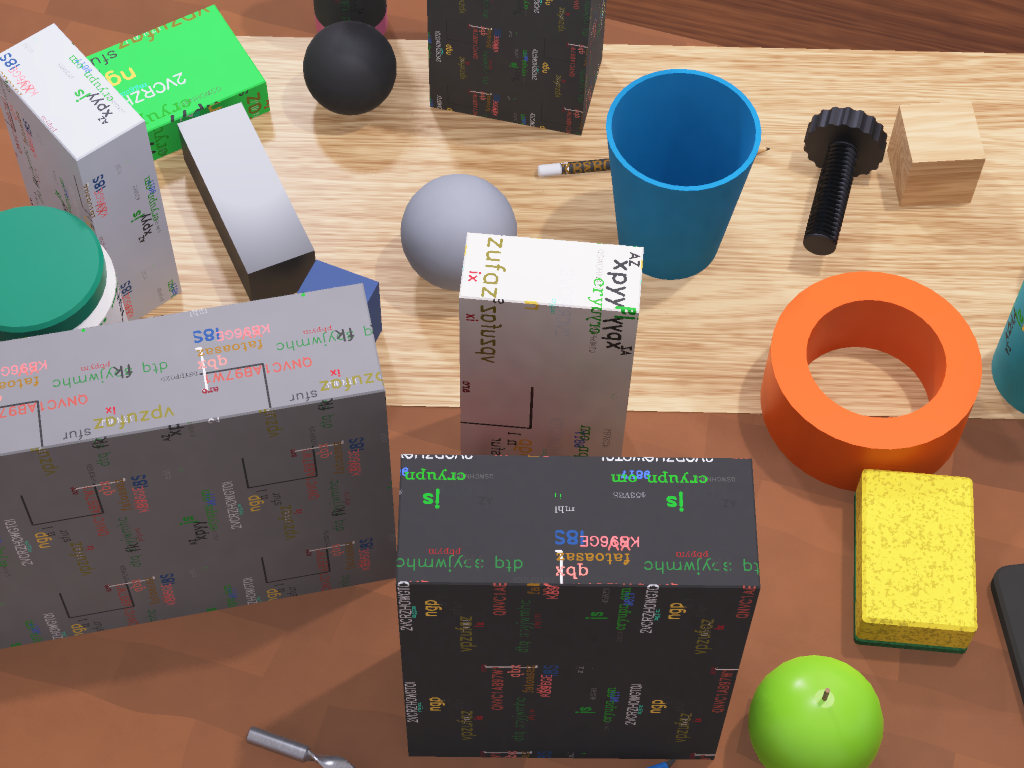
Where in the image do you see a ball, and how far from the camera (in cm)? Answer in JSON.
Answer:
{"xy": [449, 223], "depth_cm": 113.0}

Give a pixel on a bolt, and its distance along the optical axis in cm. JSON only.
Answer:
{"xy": [839, 161], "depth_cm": 119.7}

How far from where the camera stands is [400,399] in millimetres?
1143

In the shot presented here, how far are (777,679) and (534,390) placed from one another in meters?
0.190

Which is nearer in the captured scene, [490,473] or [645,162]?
[490,473]

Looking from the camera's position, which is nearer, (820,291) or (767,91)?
(820,291)

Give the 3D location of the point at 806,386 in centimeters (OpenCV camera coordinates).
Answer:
(15.8, 0.1, 109.5)

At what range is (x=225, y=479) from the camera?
3.152 ft

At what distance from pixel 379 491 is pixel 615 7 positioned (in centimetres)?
129.5

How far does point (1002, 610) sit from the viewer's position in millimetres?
1070

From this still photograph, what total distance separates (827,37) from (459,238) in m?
1.150

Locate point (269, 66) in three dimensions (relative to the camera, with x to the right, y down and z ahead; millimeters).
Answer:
(-151, -198, 1269)

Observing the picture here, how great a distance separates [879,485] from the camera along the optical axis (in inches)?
42.73

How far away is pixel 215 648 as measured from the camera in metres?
1.063

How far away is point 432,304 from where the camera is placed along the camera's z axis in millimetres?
1177

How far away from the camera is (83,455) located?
0.917m

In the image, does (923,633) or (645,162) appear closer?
(923,633)

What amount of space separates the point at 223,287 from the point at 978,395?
43.7 centimetres

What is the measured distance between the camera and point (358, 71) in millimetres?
1206
